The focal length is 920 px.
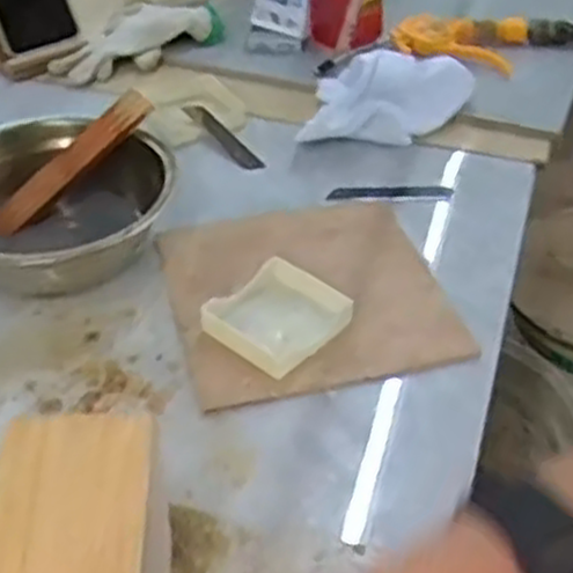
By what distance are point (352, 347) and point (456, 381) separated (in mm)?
70

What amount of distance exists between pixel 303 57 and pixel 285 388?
43.6 centimetres

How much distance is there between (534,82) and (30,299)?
0.560 metres

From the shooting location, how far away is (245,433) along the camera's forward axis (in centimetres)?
53.6

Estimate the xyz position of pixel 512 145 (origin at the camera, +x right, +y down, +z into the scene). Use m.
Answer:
(0.198, -0.124, 0.799)

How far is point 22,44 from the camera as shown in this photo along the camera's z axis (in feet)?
2.916

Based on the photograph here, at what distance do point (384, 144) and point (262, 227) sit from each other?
0.520 feet

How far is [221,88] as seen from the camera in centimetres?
83.8

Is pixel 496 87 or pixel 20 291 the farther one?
pixel 496 87

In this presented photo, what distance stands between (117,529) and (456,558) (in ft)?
0.434

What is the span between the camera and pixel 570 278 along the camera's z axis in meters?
1.397

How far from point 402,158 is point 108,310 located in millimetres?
291

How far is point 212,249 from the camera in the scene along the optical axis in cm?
66.7

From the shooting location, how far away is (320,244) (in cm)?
68.0

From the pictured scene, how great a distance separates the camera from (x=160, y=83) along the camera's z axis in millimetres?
864

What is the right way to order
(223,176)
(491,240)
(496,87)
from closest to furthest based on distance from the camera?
(491,240), (223,176), (496,87)

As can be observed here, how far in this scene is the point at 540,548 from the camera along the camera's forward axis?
28.5 cm

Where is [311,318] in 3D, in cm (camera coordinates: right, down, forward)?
(1.7, 2.1, 60.9)

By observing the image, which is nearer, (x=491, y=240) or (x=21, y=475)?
(x=21, y=475)

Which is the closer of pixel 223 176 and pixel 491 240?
pixel 491 240

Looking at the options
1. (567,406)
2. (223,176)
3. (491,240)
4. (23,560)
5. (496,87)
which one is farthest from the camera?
(567,406)

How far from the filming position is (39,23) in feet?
2.938

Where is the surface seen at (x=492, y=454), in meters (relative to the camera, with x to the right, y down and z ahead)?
(0.283, 0.230, 1.272)
